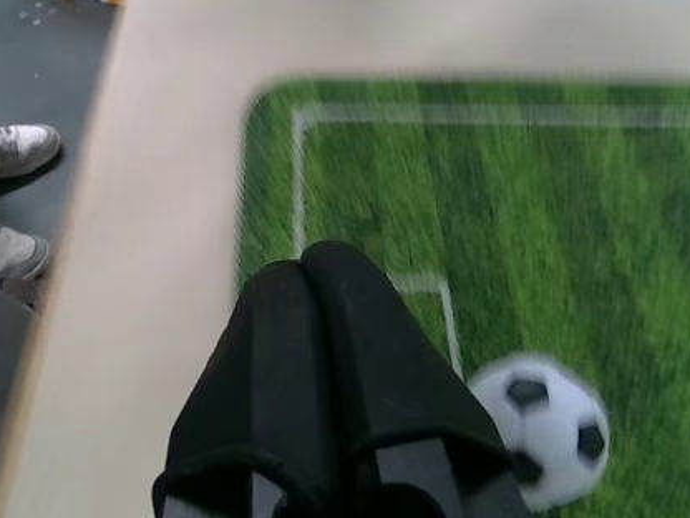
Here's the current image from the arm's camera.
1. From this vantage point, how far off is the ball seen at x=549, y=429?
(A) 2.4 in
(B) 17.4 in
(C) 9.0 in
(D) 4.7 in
(D) 4.7 in
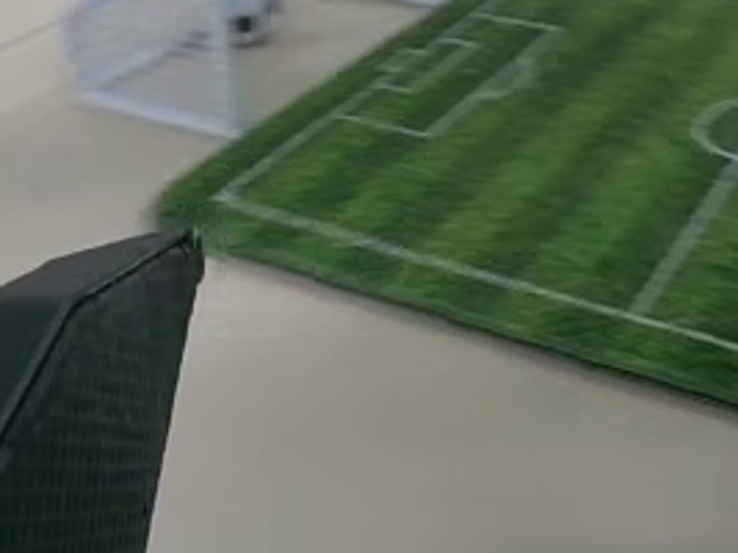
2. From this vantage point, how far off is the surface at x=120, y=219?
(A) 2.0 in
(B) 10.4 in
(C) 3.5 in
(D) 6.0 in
(B) 10.4 in
